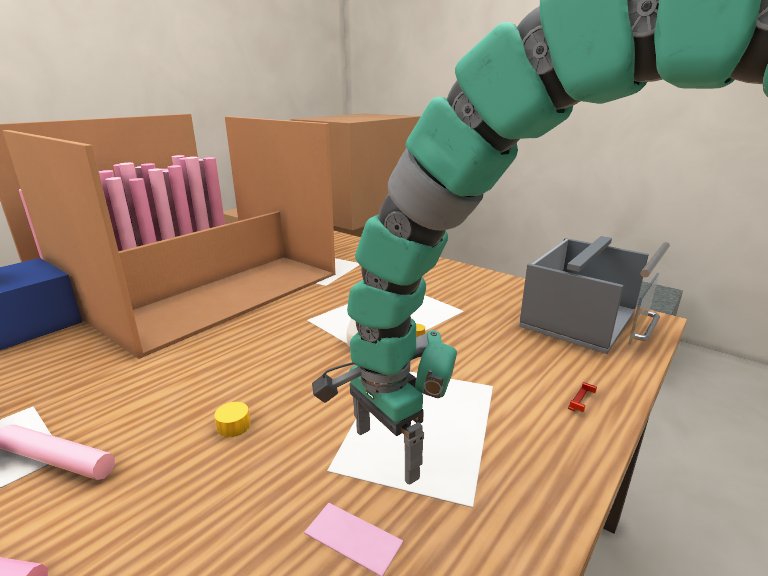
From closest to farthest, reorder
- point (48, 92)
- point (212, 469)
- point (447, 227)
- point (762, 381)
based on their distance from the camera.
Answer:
1. point (447, 227)
2. point (212, 469)
3. point (48, 92)
4. point (762, 381)

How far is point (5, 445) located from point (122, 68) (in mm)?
2149

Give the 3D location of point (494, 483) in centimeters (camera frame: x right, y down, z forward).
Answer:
(17.8, 31.4, 74.5)

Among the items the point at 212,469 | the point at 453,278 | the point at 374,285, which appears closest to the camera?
the point at 374,285

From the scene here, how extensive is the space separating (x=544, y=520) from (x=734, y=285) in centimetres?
233.4

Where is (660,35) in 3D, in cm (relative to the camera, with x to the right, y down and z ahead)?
(18.0, -16.5, 30.2)

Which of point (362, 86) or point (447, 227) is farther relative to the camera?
point (362, 86)

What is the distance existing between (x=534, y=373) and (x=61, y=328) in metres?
1.191

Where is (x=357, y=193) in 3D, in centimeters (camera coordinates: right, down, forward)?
(-12.3, -43.8, 215.2)

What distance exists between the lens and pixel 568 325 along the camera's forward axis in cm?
112.9

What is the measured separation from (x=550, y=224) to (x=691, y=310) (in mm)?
897

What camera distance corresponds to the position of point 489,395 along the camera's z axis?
0.950 metres

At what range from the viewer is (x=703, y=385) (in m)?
2.240

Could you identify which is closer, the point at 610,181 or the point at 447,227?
the point at 447,227

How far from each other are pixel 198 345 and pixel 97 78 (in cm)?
184.4

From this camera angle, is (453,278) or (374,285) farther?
(453,278)

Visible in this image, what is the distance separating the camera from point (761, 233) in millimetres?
2244

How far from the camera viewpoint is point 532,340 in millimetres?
1158

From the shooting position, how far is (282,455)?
0.802 metres

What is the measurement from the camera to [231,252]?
1.494 m

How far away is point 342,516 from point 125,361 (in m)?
0.682

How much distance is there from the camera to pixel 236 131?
5.306 ft

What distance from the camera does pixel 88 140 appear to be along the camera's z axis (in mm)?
1530
